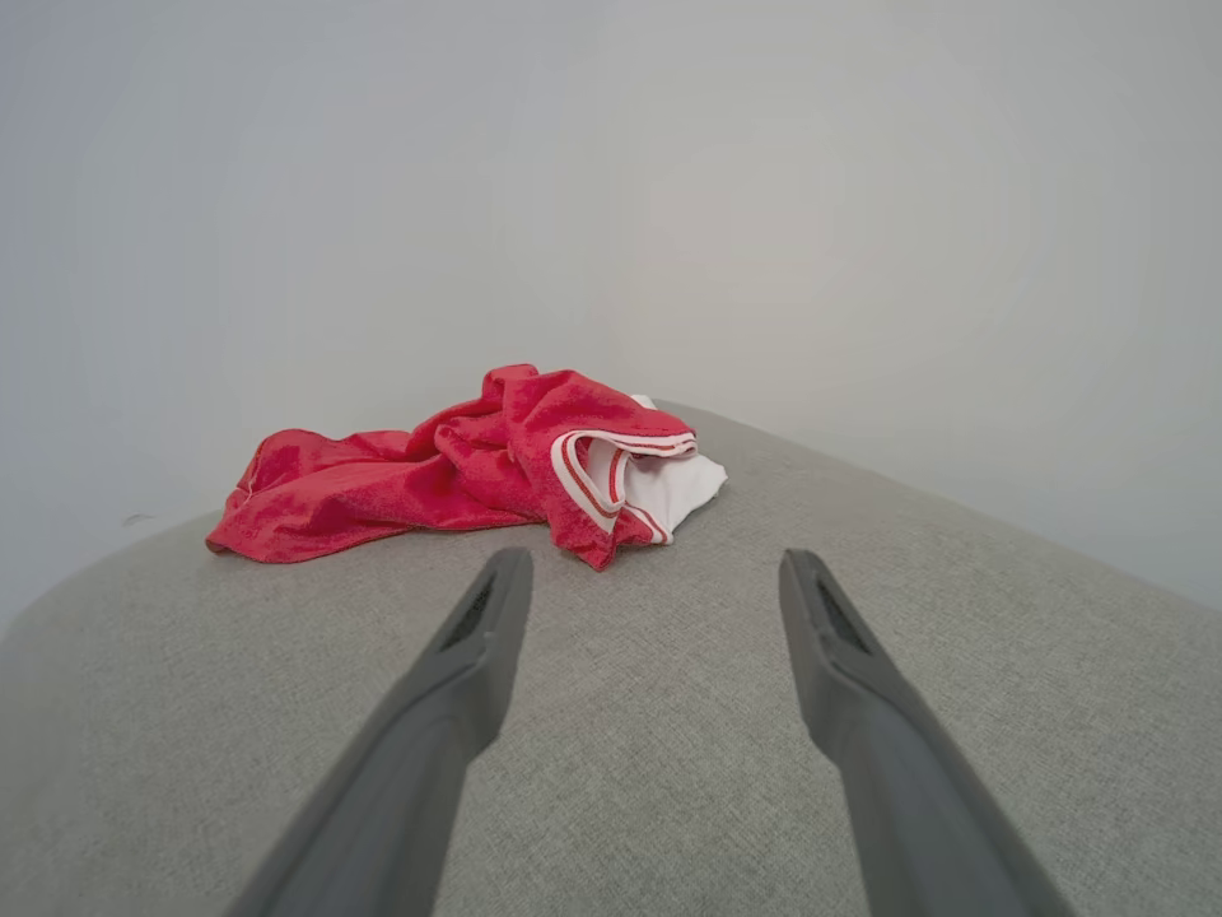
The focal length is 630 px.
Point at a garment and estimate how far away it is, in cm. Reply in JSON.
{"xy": [561, 454], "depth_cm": 33.0}
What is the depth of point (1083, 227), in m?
0.444
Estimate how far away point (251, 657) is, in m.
0.281
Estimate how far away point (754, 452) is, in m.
0.453
